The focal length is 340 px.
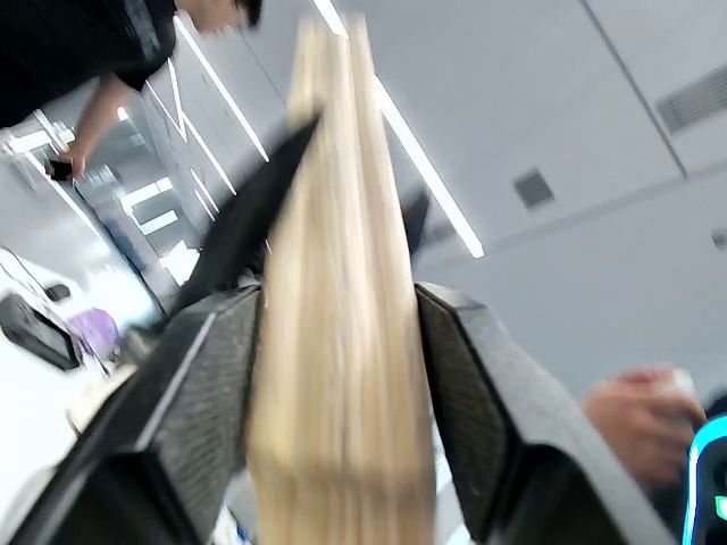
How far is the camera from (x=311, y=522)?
68mm

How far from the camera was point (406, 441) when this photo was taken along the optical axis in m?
0.071

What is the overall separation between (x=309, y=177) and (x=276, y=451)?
0.262ft

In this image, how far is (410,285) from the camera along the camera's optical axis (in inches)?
3.53

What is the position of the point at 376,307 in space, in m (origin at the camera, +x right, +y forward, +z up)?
(0.003, 0.084, -0.004)

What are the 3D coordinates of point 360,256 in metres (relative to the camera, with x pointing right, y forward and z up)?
(-0.001, 0.093, 0.009)

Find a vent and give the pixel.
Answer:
(533, 189)

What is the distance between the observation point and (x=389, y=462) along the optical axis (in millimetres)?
69

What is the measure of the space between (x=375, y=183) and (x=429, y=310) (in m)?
0.048

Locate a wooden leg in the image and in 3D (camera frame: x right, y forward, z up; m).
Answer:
(340, 455), at (-0.005, 0.069, -0.034)

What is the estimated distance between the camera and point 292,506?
0.227 feet

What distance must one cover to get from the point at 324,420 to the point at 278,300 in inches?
1.27

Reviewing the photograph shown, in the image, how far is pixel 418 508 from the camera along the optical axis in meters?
0.068

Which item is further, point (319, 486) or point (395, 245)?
point (395, 245)

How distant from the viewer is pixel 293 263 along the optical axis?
0.304 ft

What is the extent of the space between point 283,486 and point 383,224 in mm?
70

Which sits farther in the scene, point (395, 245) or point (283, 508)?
point (395, 245)

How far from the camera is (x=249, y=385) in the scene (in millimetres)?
84
